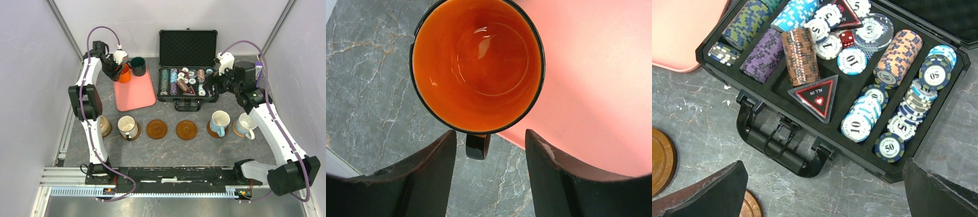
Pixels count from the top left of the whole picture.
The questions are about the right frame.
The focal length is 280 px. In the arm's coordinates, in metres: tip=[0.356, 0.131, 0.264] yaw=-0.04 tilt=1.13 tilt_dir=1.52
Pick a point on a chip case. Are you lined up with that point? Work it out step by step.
Chip case: pixel (942, 5)
Where the gripper would land if it went straight down: (824, 191)
Gap right in the image: about 0.164 m
Gap up in the image: about 0.249 m
Image right, in the arm's axes = (cos(yaw), sin(yaw)) = (cos(-0.04), sin(-0.04)) = (0.999, -0.040)
Image up, in the arm's axes = (-sin(yaw), cos(yaw)) = (0.040, 0.999)
Move = gap right * image right + gap up * image up = 0.164 * (0.999, -0.040) + 0.249 * (0.040, 0.999) = (0.174, 0.242) m
Target = tip + move = (0.356, 0.131) + (0.174, 0.242) = (0.530, 0.373) m
Distance to move = sqrt(0.174^2 + 0.242^2) = 0.298 m
Lined up (within 0.02 m)? 0.298 >= 0.02, so no
